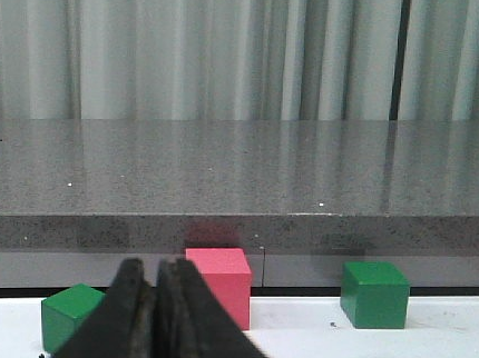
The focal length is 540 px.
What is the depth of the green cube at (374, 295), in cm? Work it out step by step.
Actual size ≈ 6.3 cm
Opposite edges: (341, 295), (408, 295)
Size in the image = 408 − 341 = 67 px
Distance from the camera = focal length × actual size / size in the image = 540 × 6.3 / 67 = 50.8 cm
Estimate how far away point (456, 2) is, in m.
1.15
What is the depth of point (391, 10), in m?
1.14
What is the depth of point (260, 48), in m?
1.17
